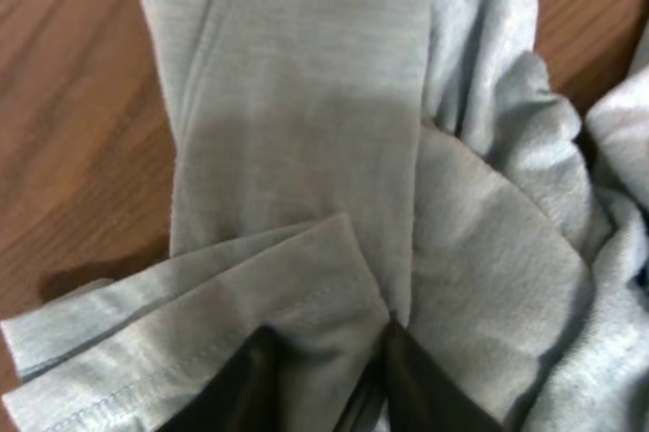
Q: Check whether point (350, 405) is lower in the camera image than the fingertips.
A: Yes.
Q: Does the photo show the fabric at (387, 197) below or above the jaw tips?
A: Above.
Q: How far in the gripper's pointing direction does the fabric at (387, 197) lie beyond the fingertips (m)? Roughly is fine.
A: 0.02 metres.
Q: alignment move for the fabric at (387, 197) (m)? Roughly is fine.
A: 0.02 metres to the right; 0.03 metres up.
